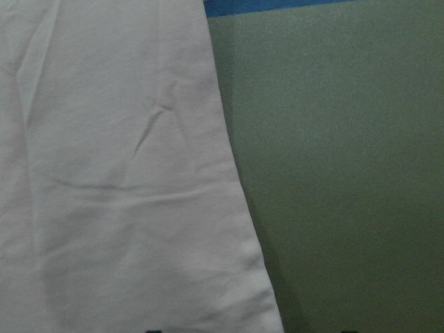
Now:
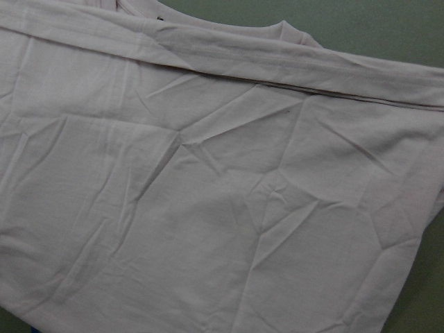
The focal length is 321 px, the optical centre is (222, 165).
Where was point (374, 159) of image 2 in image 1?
out of view
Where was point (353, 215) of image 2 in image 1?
out of view
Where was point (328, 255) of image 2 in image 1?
out of view
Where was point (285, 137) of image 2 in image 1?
out of view
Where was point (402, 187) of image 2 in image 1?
out of view
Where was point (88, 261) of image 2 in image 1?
out of view
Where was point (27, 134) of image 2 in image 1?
out of view
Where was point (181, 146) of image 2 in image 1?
out of view
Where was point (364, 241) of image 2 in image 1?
out of view
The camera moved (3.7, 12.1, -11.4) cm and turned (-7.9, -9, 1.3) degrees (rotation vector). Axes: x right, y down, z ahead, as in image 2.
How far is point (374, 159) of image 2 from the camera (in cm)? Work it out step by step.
In image 1: out of view, so can't triangulate
Depth by eye ≈ 24.3 cm
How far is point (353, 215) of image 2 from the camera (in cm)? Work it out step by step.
In image 1: out of view, so can't triangulate
Depth by eye ≈ 24.7 cm
